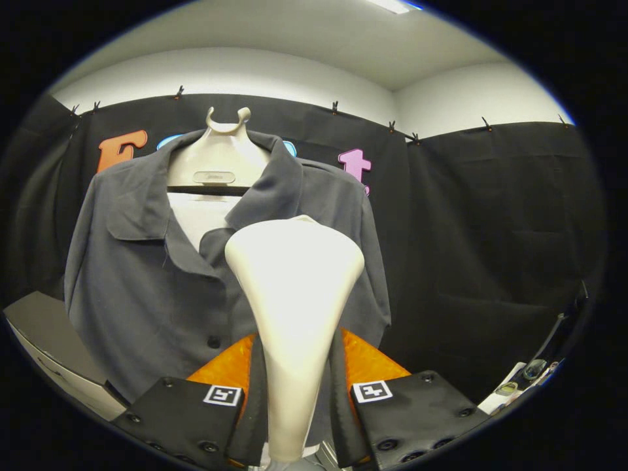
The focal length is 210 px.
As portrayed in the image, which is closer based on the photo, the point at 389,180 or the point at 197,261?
the point at 197,261

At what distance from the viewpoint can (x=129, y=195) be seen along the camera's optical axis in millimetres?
180

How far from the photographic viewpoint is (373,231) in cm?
27.8

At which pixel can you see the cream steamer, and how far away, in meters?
(296, 288), 0.132 meters

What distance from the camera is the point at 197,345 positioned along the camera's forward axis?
7.44 inches

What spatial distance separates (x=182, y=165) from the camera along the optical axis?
219 millimetres

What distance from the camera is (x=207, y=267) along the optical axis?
201mm

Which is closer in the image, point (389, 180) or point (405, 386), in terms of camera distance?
point (405, 386)

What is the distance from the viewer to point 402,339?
1024 millimetres

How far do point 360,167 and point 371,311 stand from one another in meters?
0.903

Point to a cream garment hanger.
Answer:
[217, 160]

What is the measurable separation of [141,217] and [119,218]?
3.8 centimetres

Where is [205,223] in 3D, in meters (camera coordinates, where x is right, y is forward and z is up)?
(-0.119, 0.216, 0.016)

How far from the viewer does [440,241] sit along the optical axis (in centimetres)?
101.2

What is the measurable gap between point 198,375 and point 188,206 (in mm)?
206

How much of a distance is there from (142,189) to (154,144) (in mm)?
828

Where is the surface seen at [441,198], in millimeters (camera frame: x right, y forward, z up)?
(720, 1043, 244)

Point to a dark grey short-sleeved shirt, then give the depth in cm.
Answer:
(148, 275), 18.1 cm

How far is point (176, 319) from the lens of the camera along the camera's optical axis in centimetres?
18.7
